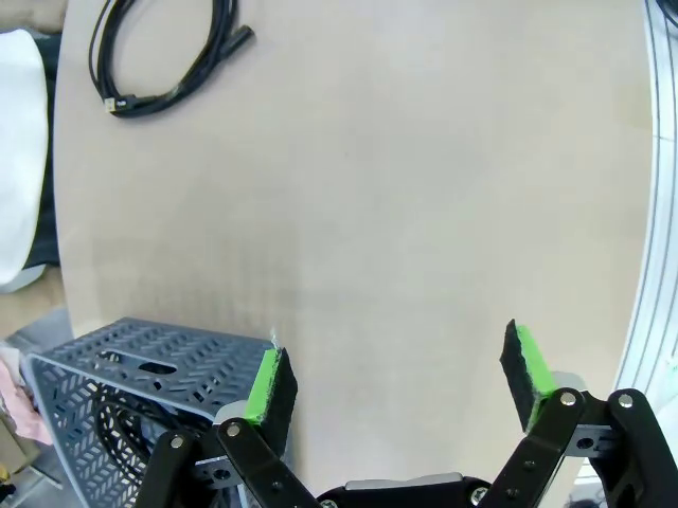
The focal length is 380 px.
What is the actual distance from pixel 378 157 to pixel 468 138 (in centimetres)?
6.9

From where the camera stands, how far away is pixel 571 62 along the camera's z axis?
23.1 centimetres

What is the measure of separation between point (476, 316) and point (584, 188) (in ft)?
0.440

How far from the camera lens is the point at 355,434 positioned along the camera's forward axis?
0.338 metres

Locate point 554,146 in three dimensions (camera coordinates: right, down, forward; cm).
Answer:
(16.1, -8.5, 25.0)

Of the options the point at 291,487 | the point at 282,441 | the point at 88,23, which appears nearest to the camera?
the point at 291,487

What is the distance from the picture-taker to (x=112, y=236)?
0.347m

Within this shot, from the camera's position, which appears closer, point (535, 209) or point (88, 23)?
point (535, 209)

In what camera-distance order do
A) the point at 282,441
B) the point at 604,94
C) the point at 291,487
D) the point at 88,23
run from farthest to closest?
the point at 88,23 → the point at 604,94 → the point at 282,441 → the point at 291,487

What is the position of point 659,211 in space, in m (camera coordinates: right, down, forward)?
(0.949, -0.145, 0.854)

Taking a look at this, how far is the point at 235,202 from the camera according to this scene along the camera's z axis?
0.311 m

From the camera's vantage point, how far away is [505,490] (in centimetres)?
6.2

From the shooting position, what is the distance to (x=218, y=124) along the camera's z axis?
0.981 feet

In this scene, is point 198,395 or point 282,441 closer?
point 282,441

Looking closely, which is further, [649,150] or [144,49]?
[144,49]

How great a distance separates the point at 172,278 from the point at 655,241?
1225 millimetres

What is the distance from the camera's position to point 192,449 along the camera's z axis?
0.296ft

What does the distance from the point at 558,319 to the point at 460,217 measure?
12.0cm

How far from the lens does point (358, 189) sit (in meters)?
0.288

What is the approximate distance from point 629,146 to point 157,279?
0.438 meters

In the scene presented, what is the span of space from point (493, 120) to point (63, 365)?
14.87 inches

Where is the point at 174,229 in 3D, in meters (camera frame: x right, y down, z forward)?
(-0.152, -0.028, 0.329)

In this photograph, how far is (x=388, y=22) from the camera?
0.254 meters
